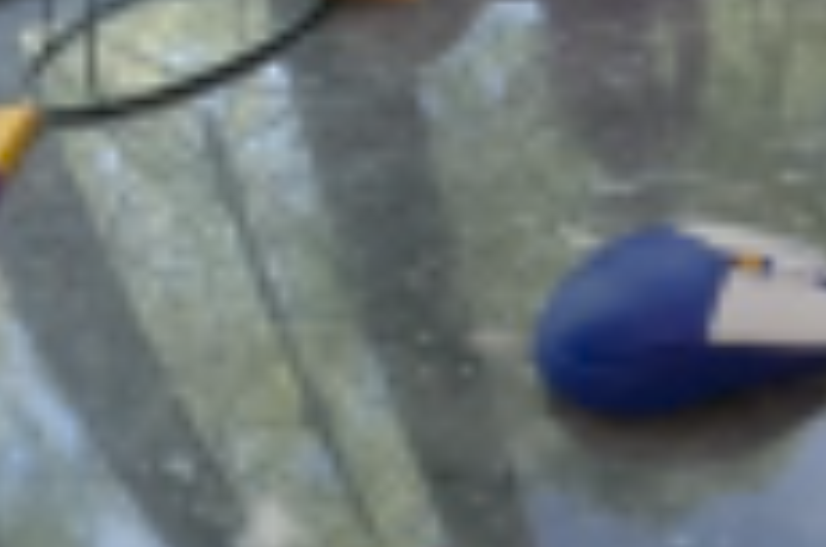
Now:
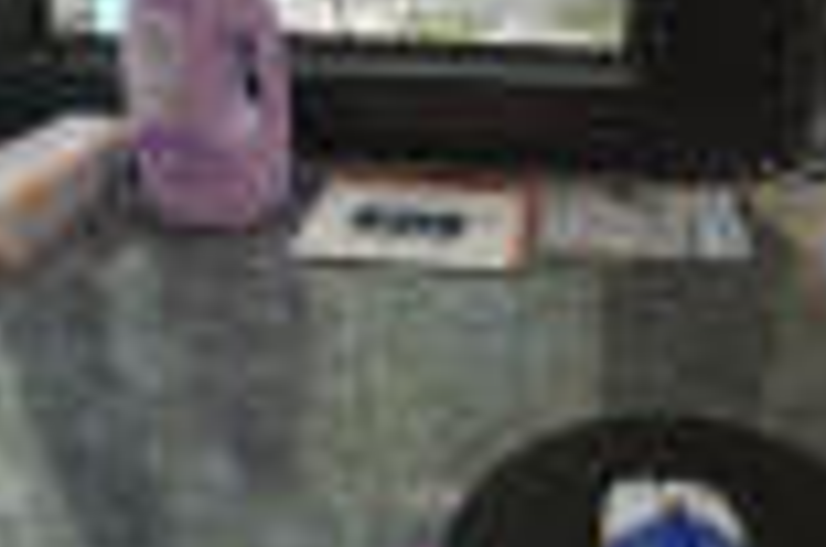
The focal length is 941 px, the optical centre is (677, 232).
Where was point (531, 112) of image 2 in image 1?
out of view
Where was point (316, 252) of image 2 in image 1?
out of view
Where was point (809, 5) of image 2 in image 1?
out of view
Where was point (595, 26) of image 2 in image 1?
out of view
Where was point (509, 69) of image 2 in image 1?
out of view
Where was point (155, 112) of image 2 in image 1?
out of view
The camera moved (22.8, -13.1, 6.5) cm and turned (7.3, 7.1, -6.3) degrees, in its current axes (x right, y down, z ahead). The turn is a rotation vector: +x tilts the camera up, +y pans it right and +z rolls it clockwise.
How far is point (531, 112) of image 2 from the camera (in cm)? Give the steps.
Same point in image 1: out of view, so can't triangulate
Depth by eye ≈ 71.5 cm
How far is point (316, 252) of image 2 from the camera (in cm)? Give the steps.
Same point in image 1: out of view, so can't triangulate
Depth by eye ≈ 60.0 cm
